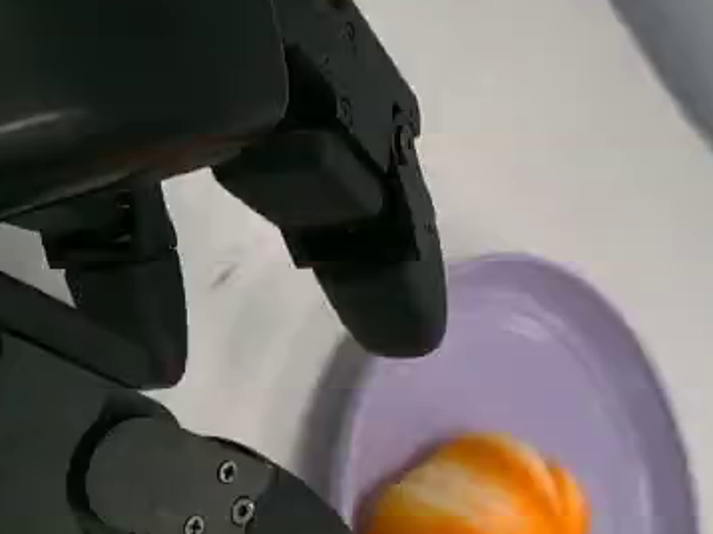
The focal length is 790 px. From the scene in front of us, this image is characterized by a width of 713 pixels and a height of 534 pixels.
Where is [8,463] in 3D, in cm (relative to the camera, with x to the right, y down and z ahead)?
(-3.9, 2.2, 8.4)

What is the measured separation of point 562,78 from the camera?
0.394 meters

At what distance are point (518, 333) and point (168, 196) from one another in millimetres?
155

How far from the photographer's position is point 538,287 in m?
0.317

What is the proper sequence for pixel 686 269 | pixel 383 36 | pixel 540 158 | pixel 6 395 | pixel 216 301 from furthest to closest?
pixel 686 269 → pixel 540 158 → pixel 383 36 → pixel 216 301 → pixel 6 395

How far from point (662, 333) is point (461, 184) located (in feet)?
0.492

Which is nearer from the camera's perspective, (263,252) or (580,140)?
(263,252)

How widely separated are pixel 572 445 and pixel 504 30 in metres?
0.188

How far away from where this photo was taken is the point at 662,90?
18.16 inches

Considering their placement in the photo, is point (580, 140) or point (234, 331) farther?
point (580, 140)

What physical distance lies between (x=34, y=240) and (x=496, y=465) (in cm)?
15.4

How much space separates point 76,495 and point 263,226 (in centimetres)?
17.0

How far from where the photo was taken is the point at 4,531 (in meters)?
0.083

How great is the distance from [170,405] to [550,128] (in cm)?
23.7

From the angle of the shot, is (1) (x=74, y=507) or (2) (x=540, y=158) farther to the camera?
(2) (x=540, y=158)

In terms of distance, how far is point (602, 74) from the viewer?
42.2cm

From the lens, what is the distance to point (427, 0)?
13.32 inches

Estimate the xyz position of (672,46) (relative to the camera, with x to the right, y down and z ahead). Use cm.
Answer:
(19.0, -13.3, 50.0)

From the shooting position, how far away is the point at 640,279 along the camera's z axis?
0.399 metres

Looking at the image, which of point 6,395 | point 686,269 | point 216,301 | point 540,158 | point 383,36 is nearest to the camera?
point 6,395

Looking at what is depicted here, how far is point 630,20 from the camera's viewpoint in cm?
49.7

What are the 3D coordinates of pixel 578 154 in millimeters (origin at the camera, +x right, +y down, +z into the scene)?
(105, -53, 388)

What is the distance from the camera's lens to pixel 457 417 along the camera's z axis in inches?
11.34
